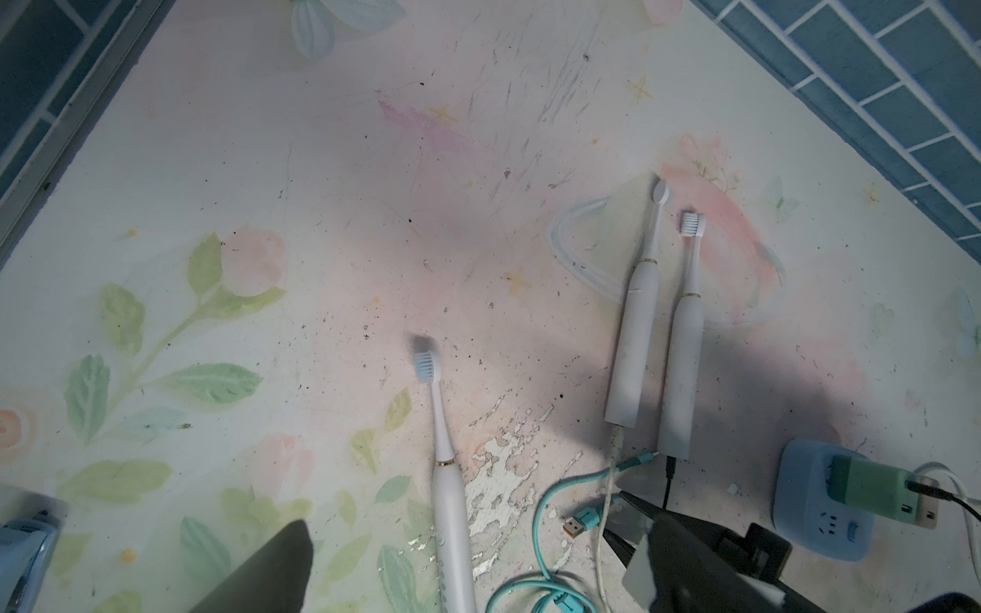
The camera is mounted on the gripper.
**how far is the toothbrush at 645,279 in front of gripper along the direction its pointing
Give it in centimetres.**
22.1

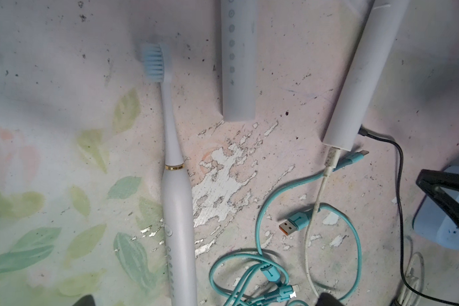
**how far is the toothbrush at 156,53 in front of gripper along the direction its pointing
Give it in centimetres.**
9.0

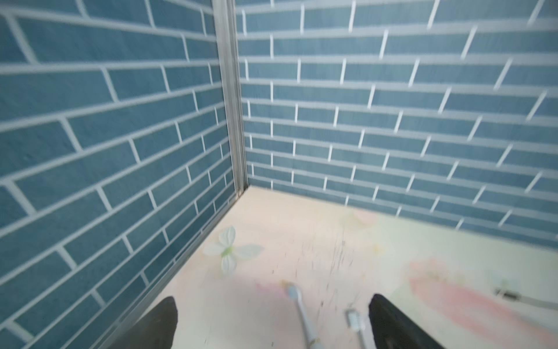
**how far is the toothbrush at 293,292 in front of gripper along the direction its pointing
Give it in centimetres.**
14.9

